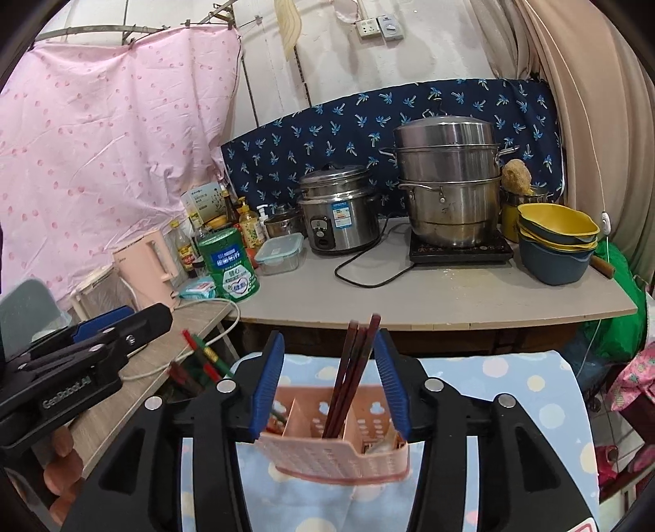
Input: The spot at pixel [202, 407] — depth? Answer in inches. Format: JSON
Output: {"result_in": 2.6}
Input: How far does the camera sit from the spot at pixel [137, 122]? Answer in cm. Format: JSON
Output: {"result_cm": 62.4}
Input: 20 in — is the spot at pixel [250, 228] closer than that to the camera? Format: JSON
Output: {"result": false}
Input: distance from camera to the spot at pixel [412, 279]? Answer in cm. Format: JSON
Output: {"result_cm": 59.3}
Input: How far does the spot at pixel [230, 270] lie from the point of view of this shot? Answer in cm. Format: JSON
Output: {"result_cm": 63.7}
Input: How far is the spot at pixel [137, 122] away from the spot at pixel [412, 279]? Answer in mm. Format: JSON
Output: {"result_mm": 1111}
